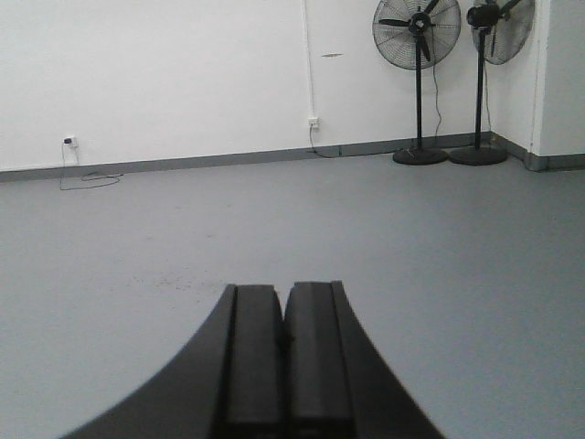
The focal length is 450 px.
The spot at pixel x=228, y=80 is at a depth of 11.5 feet.
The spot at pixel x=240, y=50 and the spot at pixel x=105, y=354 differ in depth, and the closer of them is the spot at pixel x=105, y=354.
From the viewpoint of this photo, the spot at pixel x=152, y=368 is 4.9 feet away.
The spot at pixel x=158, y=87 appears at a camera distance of 11.6 feet.
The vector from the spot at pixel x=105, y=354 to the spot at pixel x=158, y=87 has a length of 8.0 feet.
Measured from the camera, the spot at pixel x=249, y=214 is 8.8 feet away.
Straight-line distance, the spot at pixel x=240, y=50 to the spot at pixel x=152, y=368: 8.4 feet.
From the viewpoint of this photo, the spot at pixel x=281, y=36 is 11.1 feet away.
